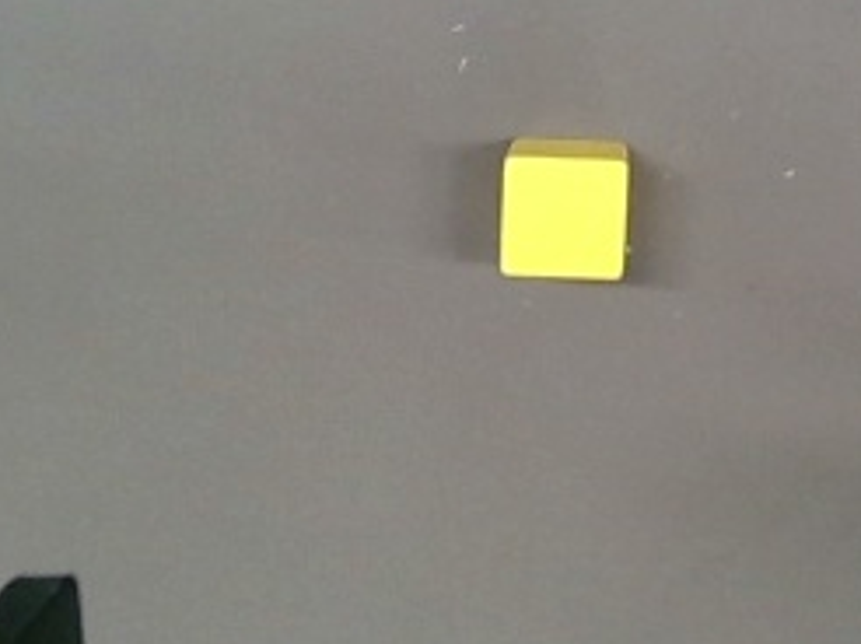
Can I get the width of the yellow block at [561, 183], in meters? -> I'd estimate 0.05 m.
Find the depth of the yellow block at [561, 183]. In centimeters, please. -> It's 54 cm away.
